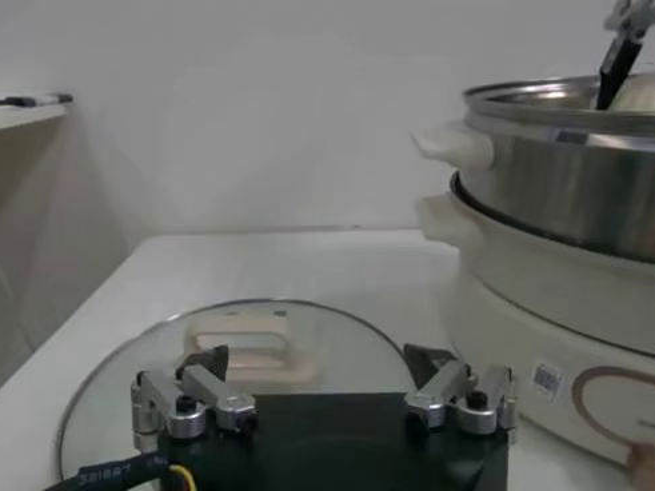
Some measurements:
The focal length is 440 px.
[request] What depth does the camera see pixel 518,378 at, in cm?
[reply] Roughly 31.5 centimetres.
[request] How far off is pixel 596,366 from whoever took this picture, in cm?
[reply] The depth is 27.2 centimetres.
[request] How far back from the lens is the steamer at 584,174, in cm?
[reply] Close to 24.0 centimetres.
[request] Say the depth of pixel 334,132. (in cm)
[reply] Around 63.0 centimetres.
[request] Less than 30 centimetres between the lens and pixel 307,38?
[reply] No
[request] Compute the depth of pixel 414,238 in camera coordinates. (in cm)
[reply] The depth is 64.9 centimetres.
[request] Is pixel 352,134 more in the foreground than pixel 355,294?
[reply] No
